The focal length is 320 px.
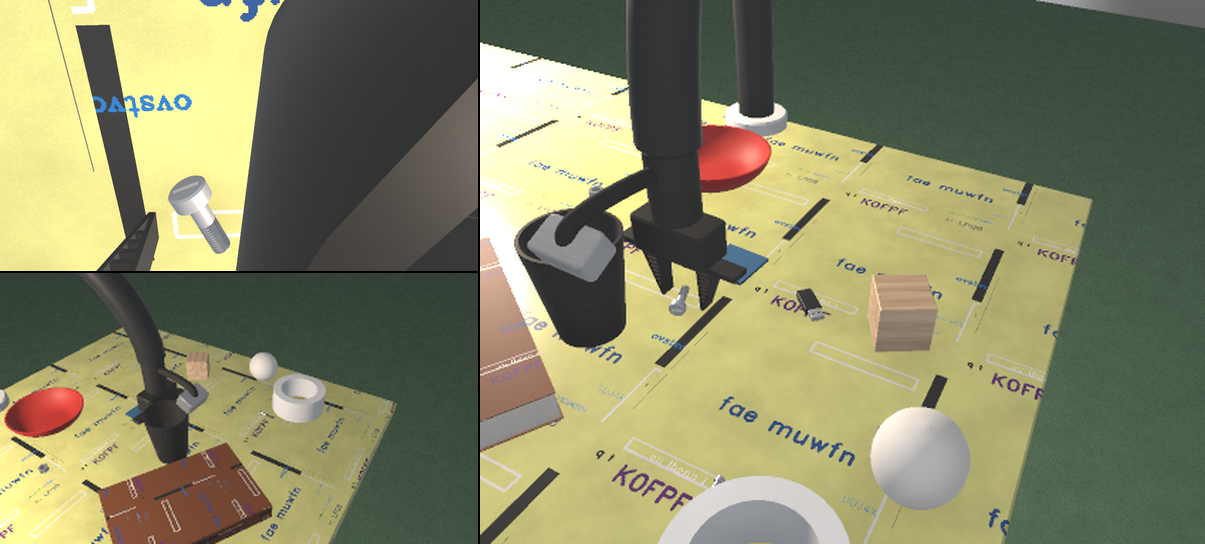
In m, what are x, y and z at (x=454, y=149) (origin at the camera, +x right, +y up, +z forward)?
(0.005, 0.000, 0.008)

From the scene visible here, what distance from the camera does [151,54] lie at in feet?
0.340

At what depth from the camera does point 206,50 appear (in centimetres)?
10.3

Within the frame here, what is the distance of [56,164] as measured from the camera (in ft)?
0.398

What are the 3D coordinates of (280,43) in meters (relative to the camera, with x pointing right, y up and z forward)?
(0.006, 0.013, 0.046)

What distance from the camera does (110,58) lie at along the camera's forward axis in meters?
0.104

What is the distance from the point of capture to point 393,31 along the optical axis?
1.3 centimetres

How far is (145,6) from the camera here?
0.097m

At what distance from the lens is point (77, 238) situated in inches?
5.44

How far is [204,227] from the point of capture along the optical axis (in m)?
0.122

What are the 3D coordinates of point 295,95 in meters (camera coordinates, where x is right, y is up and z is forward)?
(0.004, 0.003, 0.022)

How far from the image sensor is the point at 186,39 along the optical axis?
102 mm
